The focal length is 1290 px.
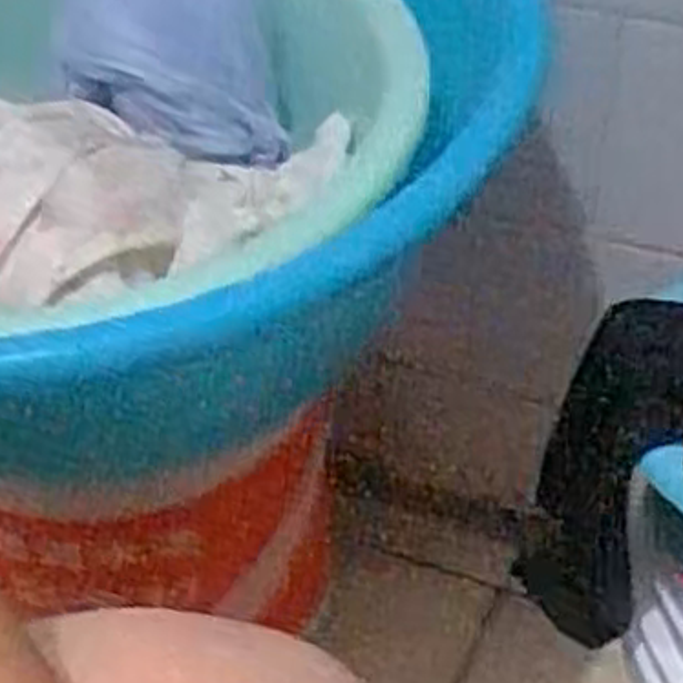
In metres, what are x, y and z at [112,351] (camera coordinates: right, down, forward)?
(-0.122, 0.006, 0.685)

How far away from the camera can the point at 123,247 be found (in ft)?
1.937

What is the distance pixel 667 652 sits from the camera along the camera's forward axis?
0.560m

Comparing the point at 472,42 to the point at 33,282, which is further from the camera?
the point at 472,42

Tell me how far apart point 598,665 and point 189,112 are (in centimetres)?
45.9

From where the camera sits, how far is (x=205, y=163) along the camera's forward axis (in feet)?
2.161

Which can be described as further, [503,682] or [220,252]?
[503,682]

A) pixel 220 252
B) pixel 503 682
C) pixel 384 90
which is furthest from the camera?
pixel 503 682

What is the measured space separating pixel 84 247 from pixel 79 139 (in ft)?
0.234

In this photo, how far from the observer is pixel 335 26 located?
68.7cm

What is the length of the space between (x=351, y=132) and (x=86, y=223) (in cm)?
14.7

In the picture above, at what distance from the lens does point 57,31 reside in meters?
0.715

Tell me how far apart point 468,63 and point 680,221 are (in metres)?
0.229

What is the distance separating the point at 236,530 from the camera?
76.1 cm

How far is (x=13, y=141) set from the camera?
62.7cm

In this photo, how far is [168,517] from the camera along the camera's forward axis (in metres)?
0.736

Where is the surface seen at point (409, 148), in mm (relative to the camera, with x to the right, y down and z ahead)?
(32, -91, 629)

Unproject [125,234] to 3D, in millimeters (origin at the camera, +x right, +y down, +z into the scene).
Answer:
(-99, -48, 591)

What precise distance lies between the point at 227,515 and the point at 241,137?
0.218 meters

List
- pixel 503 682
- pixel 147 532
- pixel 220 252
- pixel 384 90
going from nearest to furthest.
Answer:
pixel 220 252 < pixel 384 90 < pixel 147 532 < pixel 503 682

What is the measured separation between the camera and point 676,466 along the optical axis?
1.548 feet

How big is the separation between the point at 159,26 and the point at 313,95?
0.309 ft
